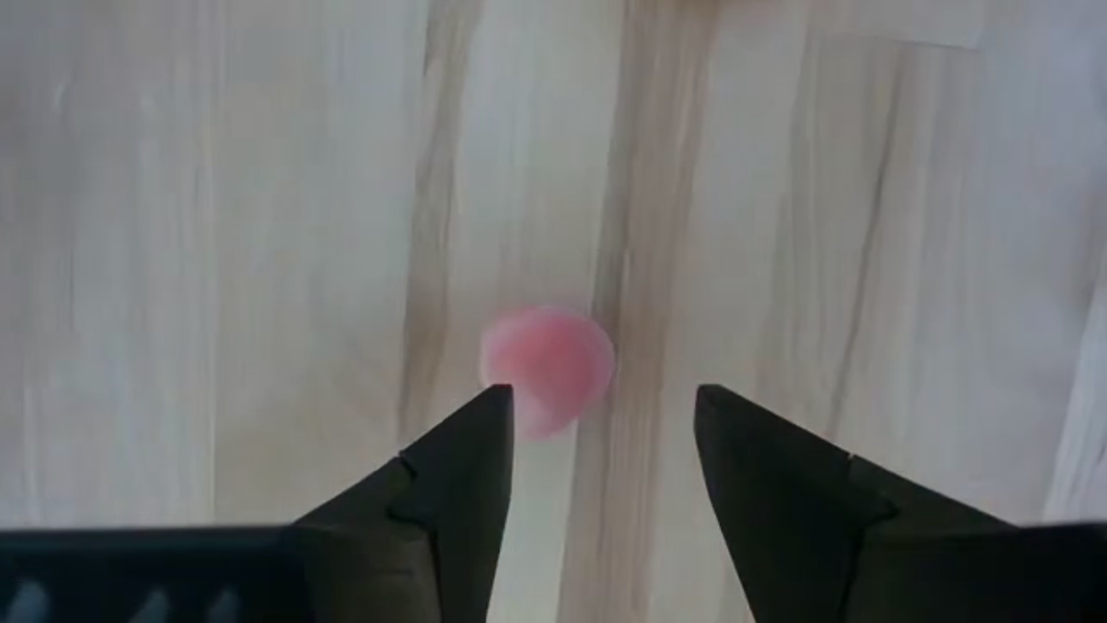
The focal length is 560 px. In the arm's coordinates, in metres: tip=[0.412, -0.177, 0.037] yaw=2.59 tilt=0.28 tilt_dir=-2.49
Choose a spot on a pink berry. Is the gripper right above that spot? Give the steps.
Pink berry: pixel (547, 352)
Spot straight below the gripper: (582, 377)
Gap right in the picture ≈ -0.009 m
Gap up in the picture ≈ 0.006 m
Picture right, in the arm's axes = (cos(yaw), sin(yaw)) = (cos(2.59), sin(2.59)) = (-0.852, 0.524)
Picture up, in the arm's axes = (-sin(yaw), cos(yaw)) = (-0.524, -0.852)
Move = gap right × picture right + gap up × picture up = -0.009 × (-0.852, 0.524) + 0.006 × (-0.524, -0.852) = (0.005, -0.010) m
Goal = tip + move = (0.412, -0.177) + (0.005, -0.010) = (0.417, -0.187) m
Length of the move = √(0.005² + (-0.010)²) = 0.011 m
Lined up (within 0.02 m)? 0.011 < 0.02, so yes
